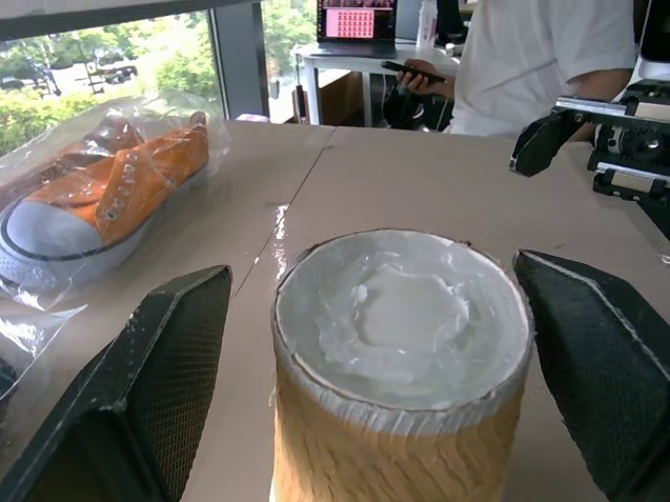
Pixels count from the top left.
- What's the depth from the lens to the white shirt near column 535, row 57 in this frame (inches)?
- 35.2in
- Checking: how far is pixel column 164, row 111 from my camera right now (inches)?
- 18.6in
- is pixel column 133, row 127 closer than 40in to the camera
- yes
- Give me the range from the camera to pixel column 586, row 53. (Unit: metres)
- 0.843m
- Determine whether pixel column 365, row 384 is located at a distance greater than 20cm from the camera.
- no
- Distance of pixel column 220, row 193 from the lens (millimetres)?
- 493mm
